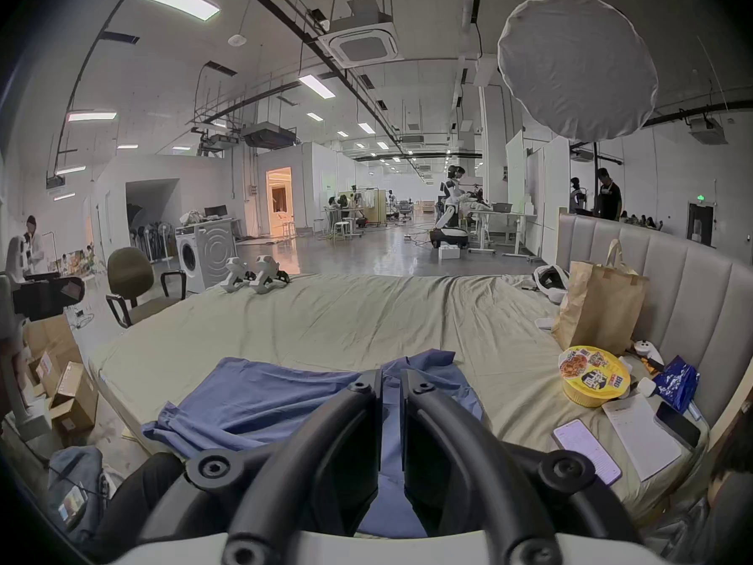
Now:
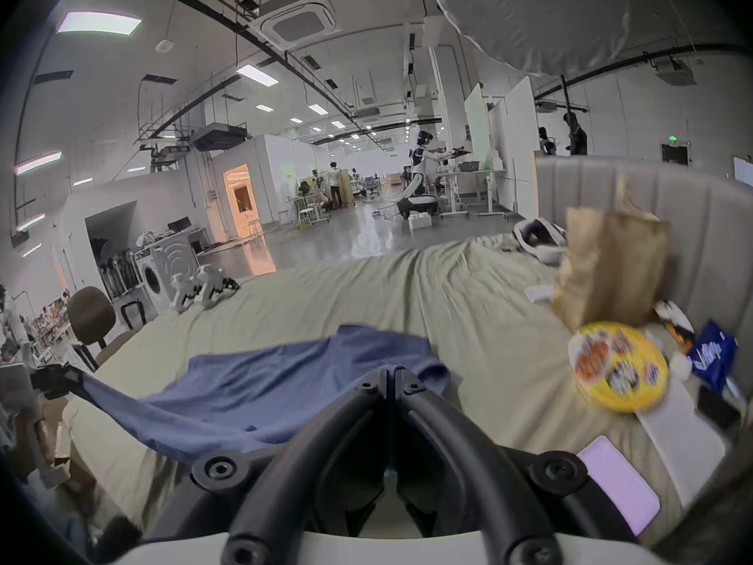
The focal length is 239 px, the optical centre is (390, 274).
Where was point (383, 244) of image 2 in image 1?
[407, 268]
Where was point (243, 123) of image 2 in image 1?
[294, 127]
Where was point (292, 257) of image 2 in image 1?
[320, 264]
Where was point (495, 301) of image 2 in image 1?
[511, 324]
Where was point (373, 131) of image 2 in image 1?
[414, 157]
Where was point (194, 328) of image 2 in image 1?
[250, 308]
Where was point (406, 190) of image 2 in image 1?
[439, 221]
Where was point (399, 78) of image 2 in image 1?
[447, 110]
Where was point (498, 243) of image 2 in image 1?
[518, 282]
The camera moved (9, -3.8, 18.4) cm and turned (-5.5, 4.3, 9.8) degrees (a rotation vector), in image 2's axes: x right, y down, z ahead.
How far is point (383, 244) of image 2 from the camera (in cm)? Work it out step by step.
Same point in image 1: (407, 268)
Lens distortion: small
With the camera's turn undone = (407, 268) rotated by (5.5, -4.3, -9.8) degrees = (386, 244)
Disparity in x = 386 - 383 = 3 px, too small to triangulate
Depth by eye ≈ 298.3 cm
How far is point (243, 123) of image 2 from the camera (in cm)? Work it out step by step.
Same point in image 1: (294, 127)
Lens distortion: too large to triangulate
Depth by eye ≈ 546.2 cm
